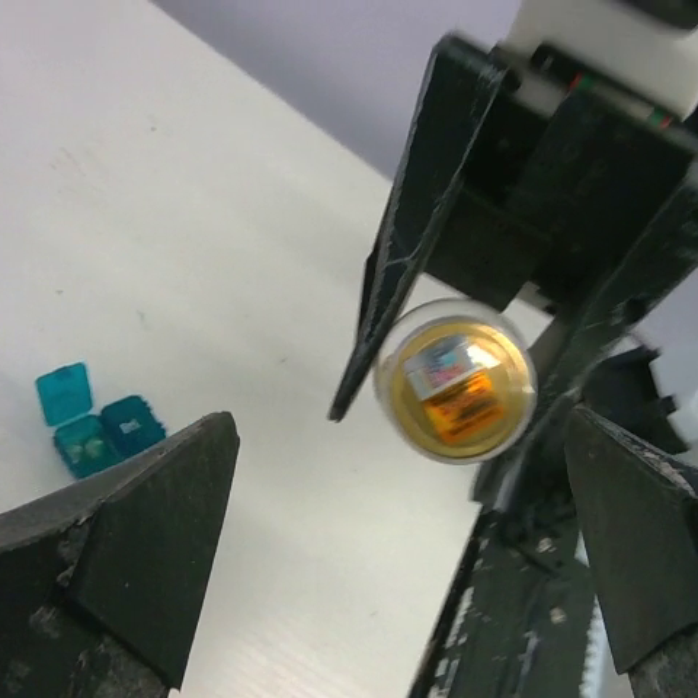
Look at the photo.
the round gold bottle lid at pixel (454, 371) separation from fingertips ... 2 cm.
